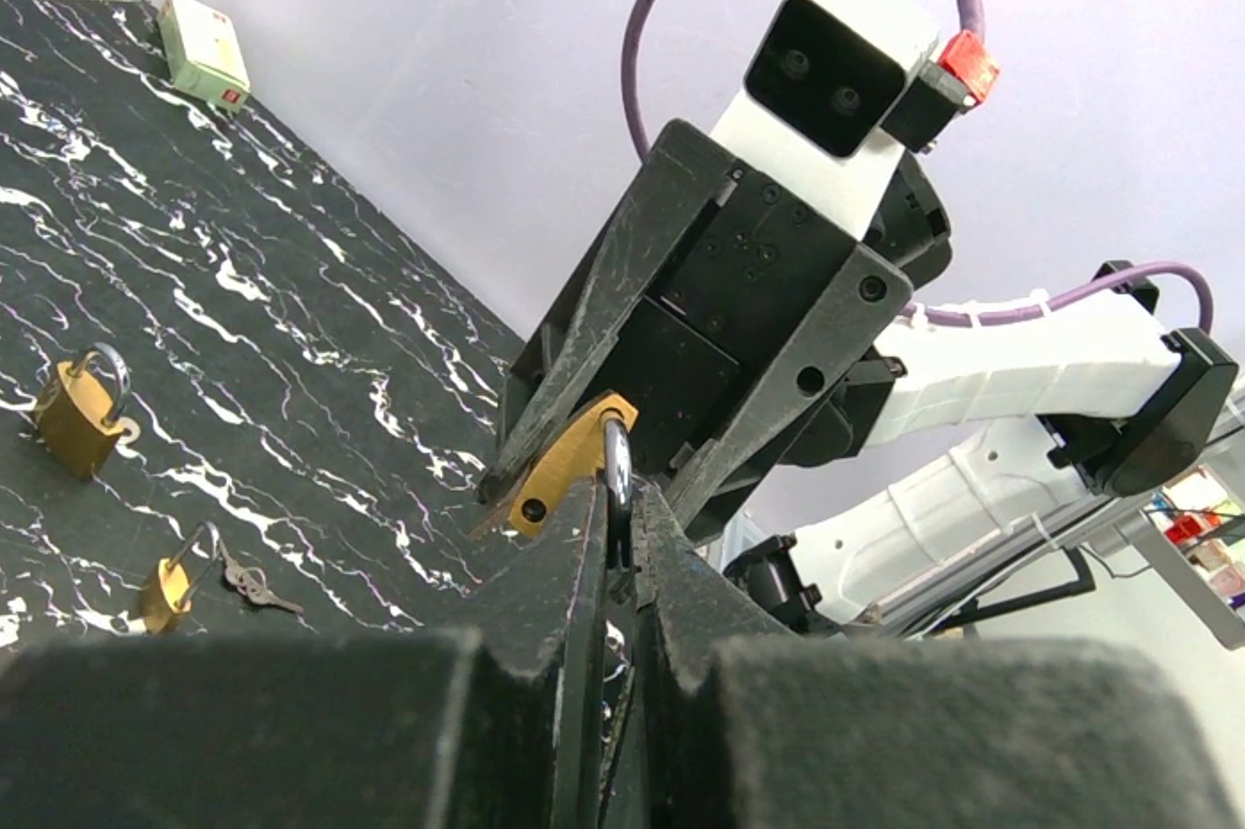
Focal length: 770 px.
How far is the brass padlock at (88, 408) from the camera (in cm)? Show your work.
Real size ≈ 4.6 cm
Edges: (48, 383), (124, 431)
Size in pixels = √((124 − 48)² + (431 − 383)²) = 90 px
Distance = focal length × real size ÷ size in pixels = 770 × 4.6 ÷ 90 = 39.4 cm
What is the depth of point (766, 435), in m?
0.212
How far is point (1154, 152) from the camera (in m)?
0.669
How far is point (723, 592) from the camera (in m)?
0.091
